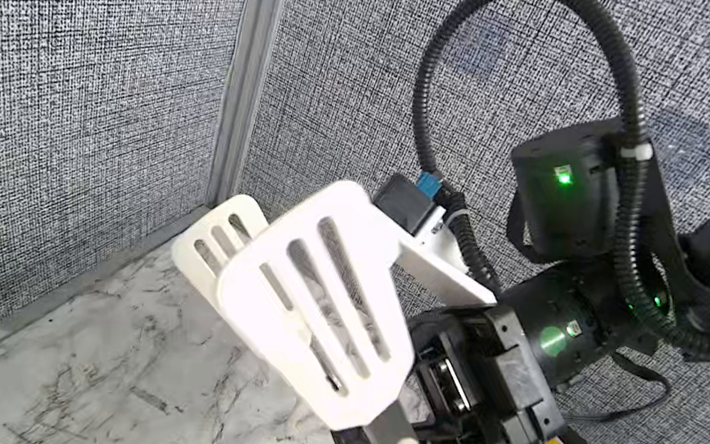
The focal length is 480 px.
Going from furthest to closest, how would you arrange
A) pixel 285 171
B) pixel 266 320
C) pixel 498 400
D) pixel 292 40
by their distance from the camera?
pixel 285 171 > pixel 292 40 > pixel 498 400 > pixel 266 320

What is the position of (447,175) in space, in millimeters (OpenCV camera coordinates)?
(115, -54, 637)

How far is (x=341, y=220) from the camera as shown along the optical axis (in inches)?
6.01

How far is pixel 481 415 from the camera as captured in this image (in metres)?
0.257

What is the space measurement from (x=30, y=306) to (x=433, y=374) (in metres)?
0.446

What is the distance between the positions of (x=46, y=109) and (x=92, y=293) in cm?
20.2

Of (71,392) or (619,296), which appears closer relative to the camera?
(619,296)

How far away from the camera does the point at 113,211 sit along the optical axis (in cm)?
56.9

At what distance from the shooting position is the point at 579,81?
21.46 inches

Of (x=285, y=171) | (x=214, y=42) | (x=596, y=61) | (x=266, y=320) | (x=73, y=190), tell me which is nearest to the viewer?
(x=266, y=320)

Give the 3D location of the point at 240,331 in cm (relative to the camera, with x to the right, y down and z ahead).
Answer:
(-3.6, 3.2, 14.5)

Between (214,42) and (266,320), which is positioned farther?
(214,42)

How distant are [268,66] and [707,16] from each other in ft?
1.601

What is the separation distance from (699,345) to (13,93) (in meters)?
0.517

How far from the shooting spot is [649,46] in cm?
51.1

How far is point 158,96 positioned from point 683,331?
53.8cm

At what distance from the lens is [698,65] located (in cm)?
50.2

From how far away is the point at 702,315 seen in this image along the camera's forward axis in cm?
26.6

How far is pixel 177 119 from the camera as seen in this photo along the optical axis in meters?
0.611

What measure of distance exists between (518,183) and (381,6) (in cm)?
37.8

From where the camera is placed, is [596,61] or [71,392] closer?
[71,392]

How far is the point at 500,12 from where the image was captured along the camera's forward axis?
21.64 inches

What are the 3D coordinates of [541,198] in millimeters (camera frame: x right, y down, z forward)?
(102, -12, 280)
